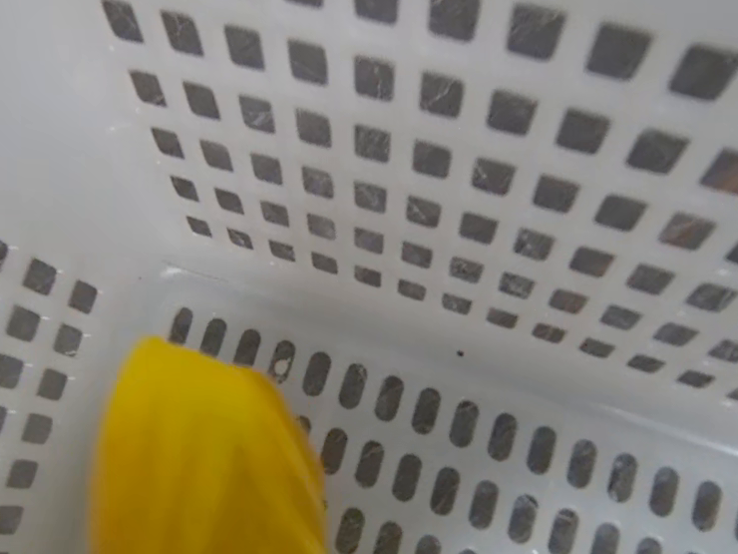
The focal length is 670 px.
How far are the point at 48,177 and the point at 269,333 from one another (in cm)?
5.9

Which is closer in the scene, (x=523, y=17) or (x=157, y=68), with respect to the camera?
(x=523, y=17)

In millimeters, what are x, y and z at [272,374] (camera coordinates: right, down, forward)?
(-24, 23, 162)

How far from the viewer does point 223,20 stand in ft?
0.324

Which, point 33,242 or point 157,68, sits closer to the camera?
point 157,68

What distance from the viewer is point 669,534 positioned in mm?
148

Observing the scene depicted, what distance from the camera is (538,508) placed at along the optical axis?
0.151 meters

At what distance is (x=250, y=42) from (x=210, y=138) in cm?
2.7

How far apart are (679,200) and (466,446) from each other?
76 mm

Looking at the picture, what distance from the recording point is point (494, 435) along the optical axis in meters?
0.158

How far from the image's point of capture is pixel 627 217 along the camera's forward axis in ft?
0.349

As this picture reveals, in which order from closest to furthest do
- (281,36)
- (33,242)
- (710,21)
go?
(710,21)
(281,36)
(33,242)

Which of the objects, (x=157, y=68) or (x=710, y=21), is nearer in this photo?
(x=710, y=21)

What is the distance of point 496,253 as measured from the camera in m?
0.124

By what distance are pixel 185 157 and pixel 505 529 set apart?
102 millimetres

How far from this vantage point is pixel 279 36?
0.322 feet

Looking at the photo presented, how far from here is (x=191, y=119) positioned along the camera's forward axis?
0.397 feet

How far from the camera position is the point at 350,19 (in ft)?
0.303

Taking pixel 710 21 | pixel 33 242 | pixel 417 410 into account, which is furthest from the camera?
pixel 417 410

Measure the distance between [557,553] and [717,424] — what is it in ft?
0.145

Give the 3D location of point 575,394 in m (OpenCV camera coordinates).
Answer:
(0.048, 0.026, 0.156)

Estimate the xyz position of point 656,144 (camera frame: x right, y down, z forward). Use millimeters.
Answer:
(38, -16, 95)

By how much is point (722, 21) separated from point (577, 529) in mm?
108
